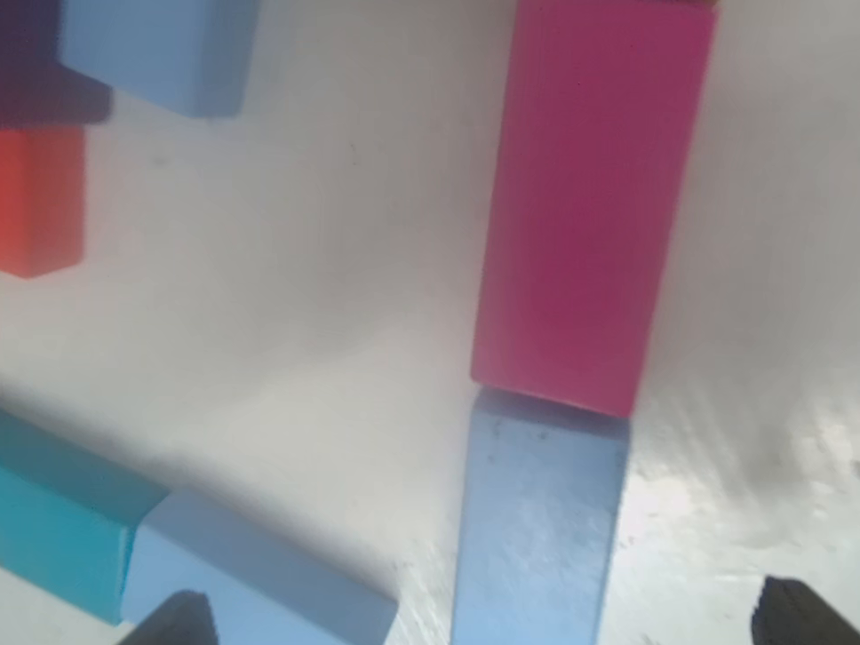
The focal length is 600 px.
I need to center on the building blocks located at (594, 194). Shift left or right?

Right

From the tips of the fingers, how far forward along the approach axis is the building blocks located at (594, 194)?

Approximately 16 mm

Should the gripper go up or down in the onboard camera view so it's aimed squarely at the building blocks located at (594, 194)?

Up

